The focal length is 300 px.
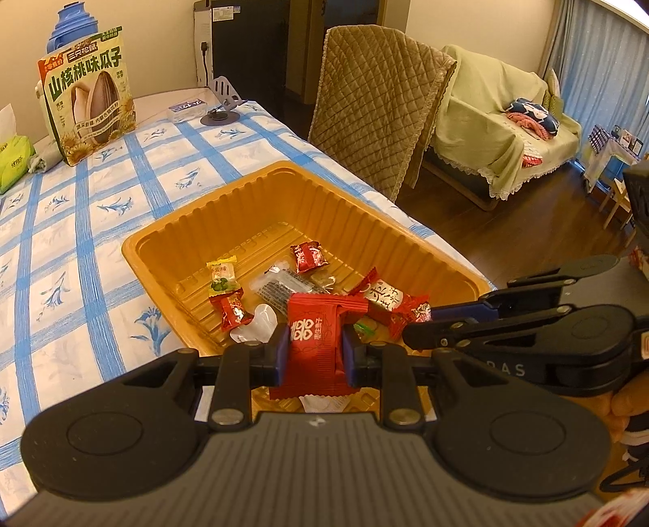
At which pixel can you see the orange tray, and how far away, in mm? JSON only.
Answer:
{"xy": [170, 239], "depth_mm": 264}

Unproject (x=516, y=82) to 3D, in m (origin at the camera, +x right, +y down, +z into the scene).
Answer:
(1.833, -1.601, 1.976)

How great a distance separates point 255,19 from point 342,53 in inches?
13.57

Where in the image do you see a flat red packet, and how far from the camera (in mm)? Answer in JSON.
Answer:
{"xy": [314, 345], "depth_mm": 137}

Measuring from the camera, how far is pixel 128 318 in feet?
0.839

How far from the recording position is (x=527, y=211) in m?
1.813

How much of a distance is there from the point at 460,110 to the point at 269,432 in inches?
76.43

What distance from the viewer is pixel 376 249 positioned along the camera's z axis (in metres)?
0.300

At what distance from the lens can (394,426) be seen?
57mm

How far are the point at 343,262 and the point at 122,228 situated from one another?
28.9 centimetres

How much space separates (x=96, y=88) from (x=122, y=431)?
64.7 centimetres

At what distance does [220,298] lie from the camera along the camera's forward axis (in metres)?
0.265

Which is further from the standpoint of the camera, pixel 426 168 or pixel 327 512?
pixel 426 168

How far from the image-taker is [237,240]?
0.327 meters

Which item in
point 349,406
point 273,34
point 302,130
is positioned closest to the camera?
point 349,406

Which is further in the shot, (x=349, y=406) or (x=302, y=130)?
(x=302, y=130)

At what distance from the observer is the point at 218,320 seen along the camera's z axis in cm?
26.6

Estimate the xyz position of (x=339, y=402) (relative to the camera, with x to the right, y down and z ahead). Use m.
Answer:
(0.018, 0.114, 0.218)

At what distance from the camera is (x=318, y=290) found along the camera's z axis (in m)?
0.272
